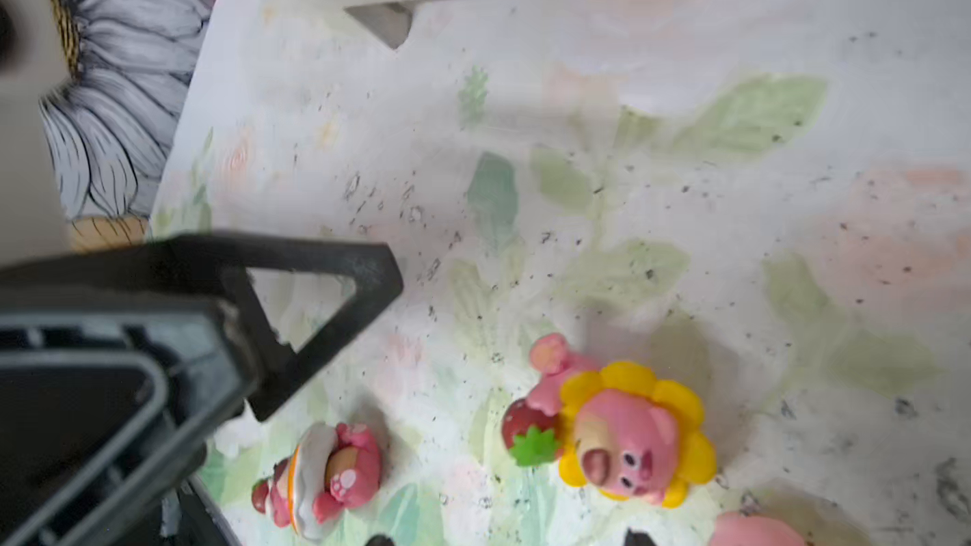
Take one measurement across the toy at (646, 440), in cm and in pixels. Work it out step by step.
Real size ≈ 6.3 cm
Edges: (527, 395), (715, 467)
Size in the image = √((715 - 527)² + (467 - 395)²) = 201 px
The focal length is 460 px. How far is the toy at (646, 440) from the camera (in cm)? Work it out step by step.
Depth = focal length · real size / size in the image = 460 · 6.3 / 201 = 14.4 cm
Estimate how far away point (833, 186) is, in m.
0.15
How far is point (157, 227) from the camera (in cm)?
50.9
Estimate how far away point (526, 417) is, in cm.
15.5
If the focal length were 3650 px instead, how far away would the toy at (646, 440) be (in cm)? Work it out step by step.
Depth = focal length · real size / size in the image = 3650 · 6.3 / 201 = 114.4 cm
